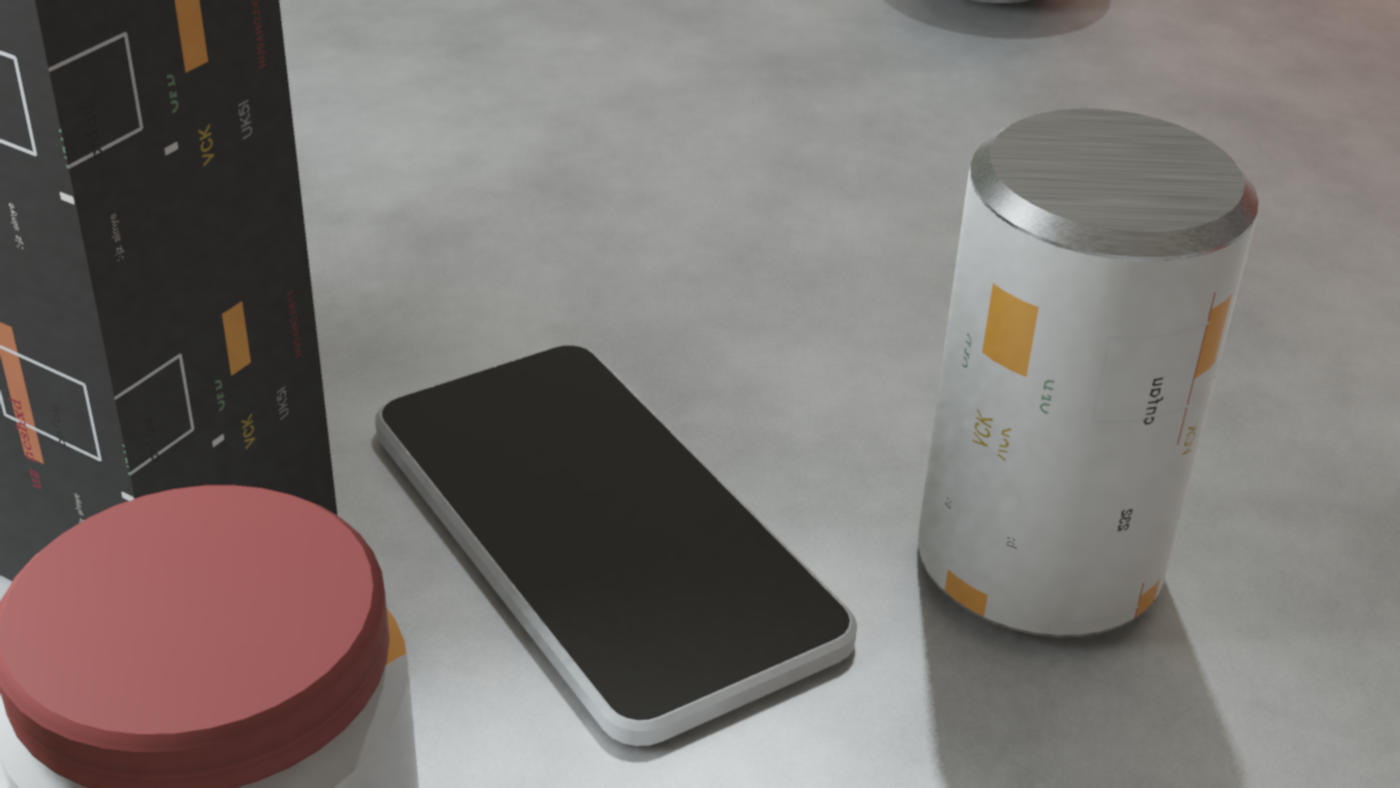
* **closer to viewer the can at (1079, 365) vs the phone at (614, 543):** can
* **the spot at pixel (747, 580) range from camera (inches):** 18.1
* **depth of the spot at pixel (554, 591) (inches):** 17.8
